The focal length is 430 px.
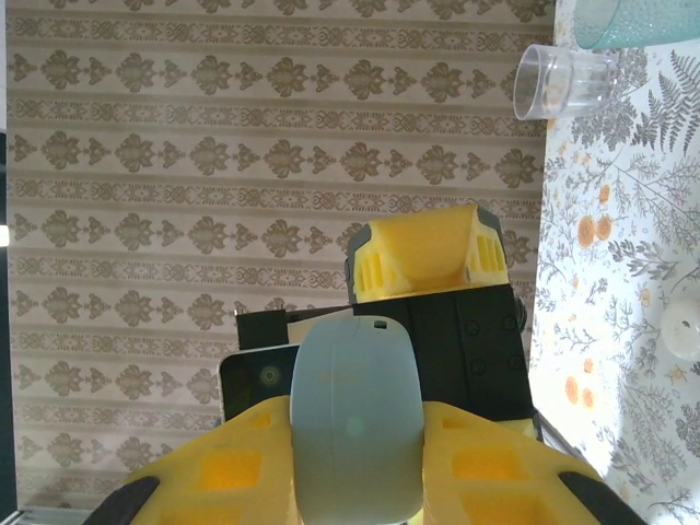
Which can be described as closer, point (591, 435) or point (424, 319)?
point (424, 319)

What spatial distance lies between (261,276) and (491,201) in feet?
1.418

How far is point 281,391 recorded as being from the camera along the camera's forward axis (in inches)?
6.95

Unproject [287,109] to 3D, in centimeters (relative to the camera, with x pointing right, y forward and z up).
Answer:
(-11.7, 75.4, 26.9)

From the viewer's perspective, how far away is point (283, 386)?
177mm

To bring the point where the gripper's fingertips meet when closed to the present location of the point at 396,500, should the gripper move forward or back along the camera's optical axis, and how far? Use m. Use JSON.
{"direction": "back", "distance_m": 0.037}

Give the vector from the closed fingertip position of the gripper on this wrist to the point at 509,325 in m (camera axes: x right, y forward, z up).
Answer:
(0.063, 0.081, 0.010)

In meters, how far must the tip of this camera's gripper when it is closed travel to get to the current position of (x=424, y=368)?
0.087

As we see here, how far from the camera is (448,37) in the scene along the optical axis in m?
0.734

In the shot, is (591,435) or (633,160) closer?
(633,160)

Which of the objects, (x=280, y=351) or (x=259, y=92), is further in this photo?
(x=259, y=92)

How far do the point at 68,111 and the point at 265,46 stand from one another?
378 millimetres

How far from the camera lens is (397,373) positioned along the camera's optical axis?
0.276ft

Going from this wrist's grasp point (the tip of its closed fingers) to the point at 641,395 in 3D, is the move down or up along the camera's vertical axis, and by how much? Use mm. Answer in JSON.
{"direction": "down", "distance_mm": 93}

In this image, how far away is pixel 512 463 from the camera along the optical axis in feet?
0.214

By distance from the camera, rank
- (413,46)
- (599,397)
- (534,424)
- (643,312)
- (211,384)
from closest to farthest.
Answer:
(534,424) → (643,312) → (599,397) → (413,46) → (211,384)

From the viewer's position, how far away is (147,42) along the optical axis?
753 millimetres

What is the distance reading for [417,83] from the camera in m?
0.742

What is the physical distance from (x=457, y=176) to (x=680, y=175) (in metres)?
0.405

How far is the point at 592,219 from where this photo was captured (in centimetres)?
51.5

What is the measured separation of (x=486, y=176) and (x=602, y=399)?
414 mm

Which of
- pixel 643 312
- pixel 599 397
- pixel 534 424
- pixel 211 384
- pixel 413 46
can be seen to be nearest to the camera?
pixel 534 424

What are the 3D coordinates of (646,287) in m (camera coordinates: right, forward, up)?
(0.283, 0.407, -0.024)

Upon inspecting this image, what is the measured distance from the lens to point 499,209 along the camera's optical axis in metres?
0.754

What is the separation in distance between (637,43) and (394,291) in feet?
1.148

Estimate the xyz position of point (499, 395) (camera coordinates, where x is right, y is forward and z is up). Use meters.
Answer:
(0.059, 0.170, -0.053)

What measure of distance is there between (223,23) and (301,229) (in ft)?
1.267
